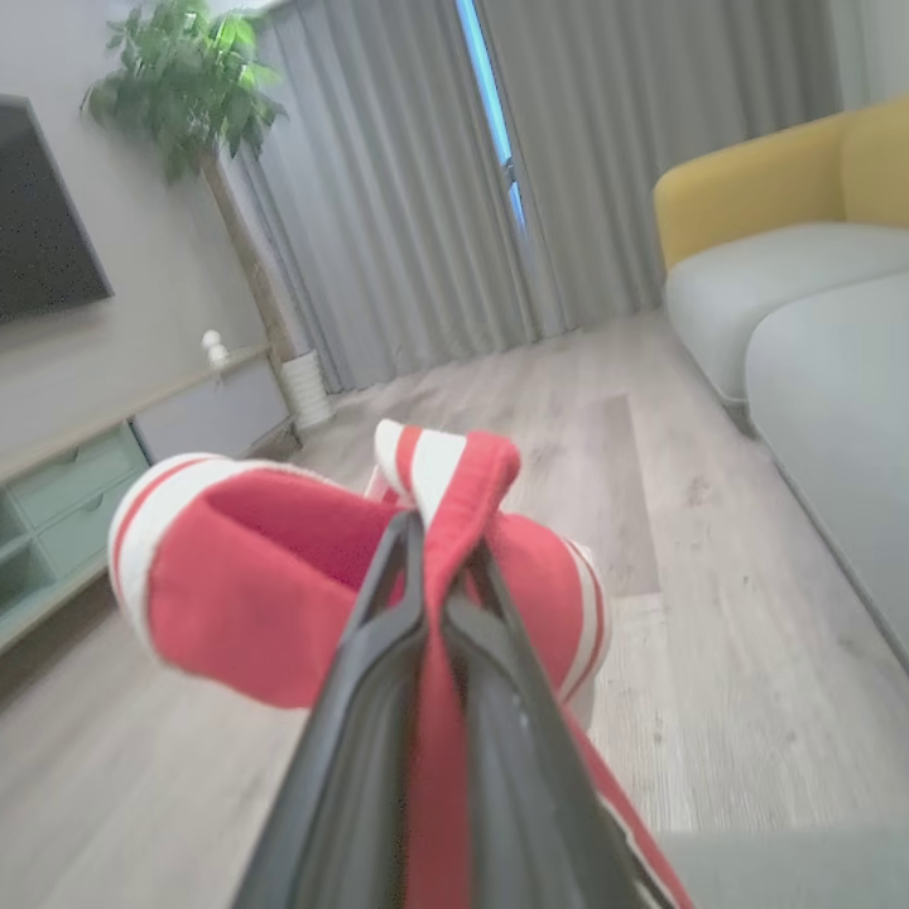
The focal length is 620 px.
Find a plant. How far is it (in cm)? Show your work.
Position in the image: (184, 99)
Opposite edges: (89, 114), (259, 63)
Size in the image = √((259 - 89)² + (114 - 63)²) = 177 px
Physical size ≈ 76.1 cm
Distance from the camera = focal length × physical size / size in the image = 620 × 76.1 / 177 = 266.6 cm
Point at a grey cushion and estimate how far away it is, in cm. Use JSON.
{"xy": [729, 294], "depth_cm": 153.9}
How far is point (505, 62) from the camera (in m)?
2.954
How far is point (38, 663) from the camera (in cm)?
163.0
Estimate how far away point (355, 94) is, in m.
3.156
